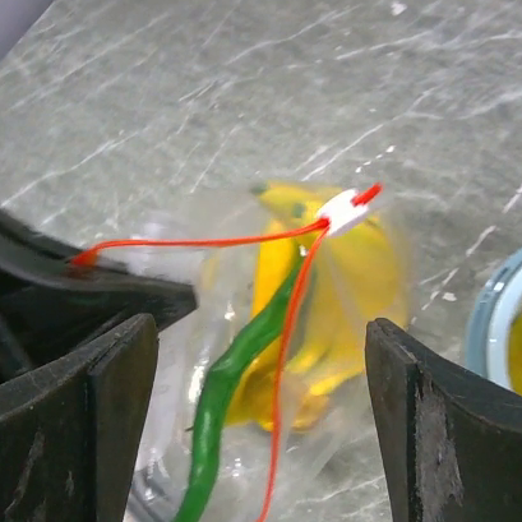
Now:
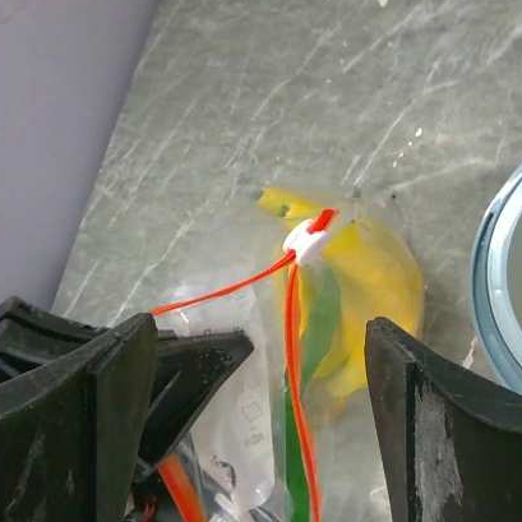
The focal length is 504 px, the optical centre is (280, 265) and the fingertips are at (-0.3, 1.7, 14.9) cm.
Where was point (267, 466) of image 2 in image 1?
[167, 421]
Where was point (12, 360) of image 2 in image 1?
out of view
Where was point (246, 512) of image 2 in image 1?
[140, 471]
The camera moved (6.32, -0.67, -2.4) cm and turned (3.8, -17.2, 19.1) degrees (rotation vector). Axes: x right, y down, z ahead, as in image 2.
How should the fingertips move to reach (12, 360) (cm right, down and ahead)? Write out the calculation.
In image 1: out of view, so can't triangulate
Depth ≈ 19.9 cm
Right of the camera = (x - centre x) * depth / focal length = (12 - 280) * 19.9 / 504 = -10.6 cm
Down from the camera = (y - centre y) * depth / focal length = (360 - 265) * 19.9 / 504 = 3.8 cm
Offset = (right, down, depth) - fingertips = (-10.6, 3.8, 19.9) - (-0.3, 1.7, 14.9) = (-10.3, 2.1, 5.0) cm
Would closing now pinch that exact spot? no
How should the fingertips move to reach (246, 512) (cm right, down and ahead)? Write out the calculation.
In image 1: (140, 471)
Lens distortion: small
Corrected for the turn = (140, 471) rotated by (-3.8, 17.2, -19.1) degrees = (371, 517)
Parallax in x = 371 - 246 = 125 px
Pixels from centre = 371 - 280 = 91 px
Depth = (focal length * move right - pixels from centre * move ahead) / parallax = (504 * 6.32 - 91 * (-2.4)) / 125 = (3185.28 - (-218.4)) / 125 = 3403.68 / 125 = 27.2 cm
Right of the camera = (x - centre x) * depth / focal length = (246 - 280) * 27.2 / 504 = -1.8 cm
Down from the camera = (y - centre y) * depth / focal length = (512 - 265) * 27.2 / 504 = 13.3 cm
Offset = (right, down, depth) - fingertips = (-1.8, 13.3, 27.2) - (-0.3, 1.7, 14.9) = (-1.5, 11.6, 12.3) cm
Would closing now pinch that exact spot? no
